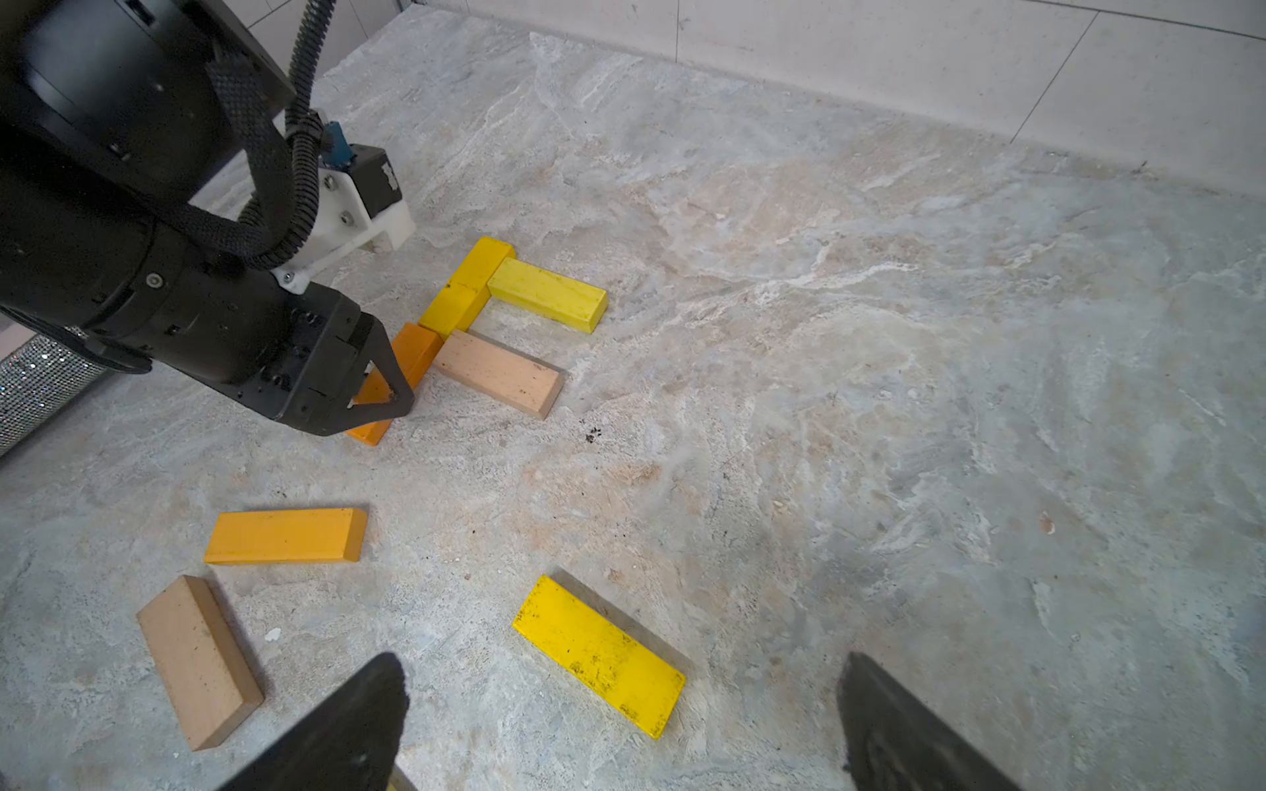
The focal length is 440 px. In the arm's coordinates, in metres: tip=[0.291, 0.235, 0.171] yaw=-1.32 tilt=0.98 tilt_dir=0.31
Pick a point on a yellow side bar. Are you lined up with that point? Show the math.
Yellow side bar: at (542, 292)
Going straight down, the gripper lands at: (644, 683)
Offset right in the picture ≈ -0.069 m
Offset up in the picture ≈ 0.241 m
Picture right, in the arm's axes = (cos(yaw), sin(yaw)) = (cos(-1.32), sin(-1.32)) = (0.248, -0.969)
Picture up, in the arm's axes = (-sin(yaw), cos(yaw)) = (0.969, 0.248)
Move = offset right × picture right + offset up × picture up = -0.069 × (0.248, -0.969) + 0.241 × (0.969, 0.248) = (0.216, 0.127) m
New position = tip + move = (0.291, 0.235) + (0.216, 0.127) = (0.507, 0.362) m
Distance to move = √(0.216² + 0.127²) = 0.251 m
Lined up (within 0.02 m)? 0.251 ≥ 0.02, so no
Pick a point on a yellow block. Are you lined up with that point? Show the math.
Yellow block: at (577, 638)
Going straight down, the gripper lands at: (644, 683)
Offset right in the picture ≈ -0.034 m
Offset up in the picture ≈ 0.019 m
Picture right, in the arm's axes = (cos(yaw), sin(yaw)) = (cos(-1.32), sin(-1.32)) = (0.248, -0.969)
Picture up, in the arm's axes = (-sin(yaw), cos(yaw)) = (0.969, 0.248)
Move = offset right × picture right + offset up × picture up = -0.034 × (0.248, -0.969) + 0.019 × (0.969, 0.248) = (0.010, 0.038) m
New position = tip + move = (0.291, 0.235) + (0.010, 0.038) = (0.301, 0.273) m
Distance to move = √(0.010² + 0.038²) = 0.039 m
Lined up (within 0.02 m)? 0.039 ≥ 0.02, so no
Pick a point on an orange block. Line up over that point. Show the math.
Orange block: at (415, 347)
Going straight down, the gripper lands at: (644, 683)
Offset right in the picture ≈ -0.161 m
Offset up in the picture ≈ 0.200 m
Picture right, in the arm's axes = (cos(yaw), sin(yaw)) = (cos(-1.32), sin(-1.32)) = (0.248, -0.969)
Picture up, in the arm's axes = (-sin(yaw), cos(yaw)) = (0.969, 0.248)
Move = offset right × picture right + offset up × picture up = -0.161 × (0.248, -0.969) + 0.200 × (0.969, 0.248) = (0.154, 0.206) m
New position = tip + move = (0.291, 0.235) + (0.154, 0.206) = (0.445, 0.441) m
Distance to move = √(0.154² + 0.206²) = 0.257 m
Lined up before moving (within 0.02 m)? 0.257 ≥ 0.02, so no
